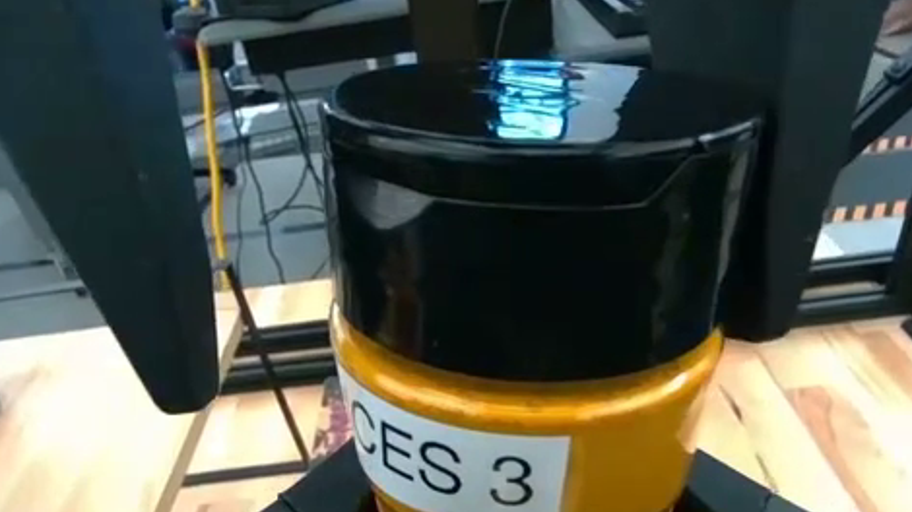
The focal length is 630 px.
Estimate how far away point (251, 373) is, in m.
0.56
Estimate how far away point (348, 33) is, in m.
0.76
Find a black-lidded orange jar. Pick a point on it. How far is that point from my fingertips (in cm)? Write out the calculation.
Where the fingertips would meet: at (511, 446), depth ≈ 11.0 cm
Black-lidded orange jar: at (536, 181), depth ≈ 4.8 cm
Ahead = object depth - fingertip depth = 4.8 - 11.0 = -6.2 cm
Right of the fingertips ≈ -0.4 cm
Down from the fingertips ≈ -3.1 cm
Total distance = √(ahead² + right² + down²) = √((-6.2)² + (-0.4)² + (-3.1)²) = 6.9 cm
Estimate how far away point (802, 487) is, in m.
0.40
